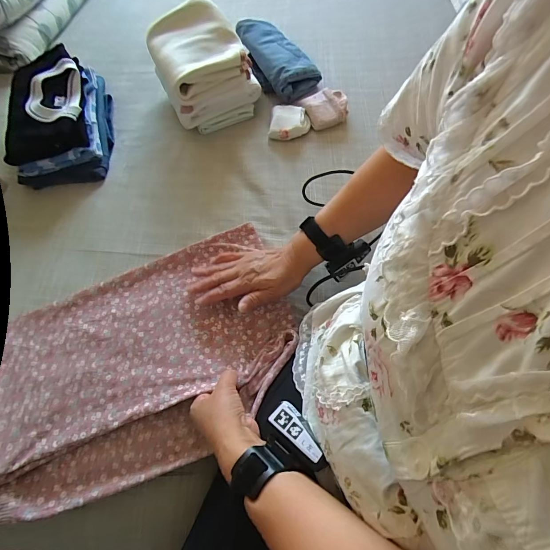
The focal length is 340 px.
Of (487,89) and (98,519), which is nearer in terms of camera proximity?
(487,89)

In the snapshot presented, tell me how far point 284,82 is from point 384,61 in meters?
0.28

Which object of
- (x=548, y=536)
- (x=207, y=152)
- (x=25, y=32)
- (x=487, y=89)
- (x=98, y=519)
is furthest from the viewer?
(x=25, y=32)

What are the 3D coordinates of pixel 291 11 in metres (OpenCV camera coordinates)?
(0.044, -0.710, 0.915)

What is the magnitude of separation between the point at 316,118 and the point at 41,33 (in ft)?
2.48

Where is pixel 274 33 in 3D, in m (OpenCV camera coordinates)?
(-0.001, -0.532, 0.747)

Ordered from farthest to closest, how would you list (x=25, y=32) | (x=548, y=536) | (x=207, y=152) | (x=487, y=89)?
(x=25, y=32) > (x=207, y=152) > (x=487, y=89) > (x=548, y=536)

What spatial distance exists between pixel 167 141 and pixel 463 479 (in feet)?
2.36

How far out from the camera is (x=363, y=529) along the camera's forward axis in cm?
27.2

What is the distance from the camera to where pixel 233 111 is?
693mm

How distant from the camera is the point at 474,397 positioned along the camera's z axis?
158mm

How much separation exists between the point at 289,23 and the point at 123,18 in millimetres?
499

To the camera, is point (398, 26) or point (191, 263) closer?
point (191, 263)

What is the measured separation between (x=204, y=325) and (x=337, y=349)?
0.742 feet

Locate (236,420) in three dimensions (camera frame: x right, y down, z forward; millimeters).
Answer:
(-42, 158, 368)

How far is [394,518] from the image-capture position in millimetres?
257

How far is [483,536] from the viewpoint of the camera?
152mm

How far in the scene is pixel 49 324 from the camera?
499 mm

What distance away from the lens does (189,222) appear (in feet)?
1.93

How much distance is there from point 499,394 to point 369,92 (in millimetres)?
732

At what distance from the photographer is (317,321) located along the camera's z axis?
43.7cm

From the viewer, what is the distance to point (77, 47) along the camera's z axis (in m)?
0.85

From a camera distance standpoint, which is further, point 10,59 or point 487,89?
point 10,59
